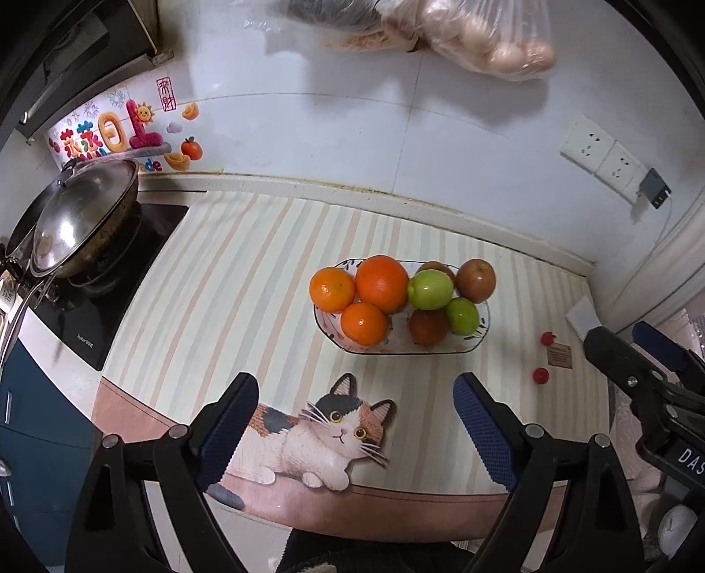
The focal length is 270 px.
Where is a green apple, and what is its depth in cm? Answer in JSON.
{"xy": [429, 289], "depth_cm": 33.2}
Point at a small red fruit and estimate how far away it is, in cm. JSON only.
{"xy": [539, 374], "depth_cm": 36.5}
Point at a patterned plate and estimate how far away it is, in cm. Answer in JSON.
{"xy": [400, 343], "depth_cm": 38.6}
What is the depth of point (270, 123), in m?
0.39
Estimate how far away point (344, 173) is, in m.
0.47
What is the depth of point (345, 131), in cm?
39.3
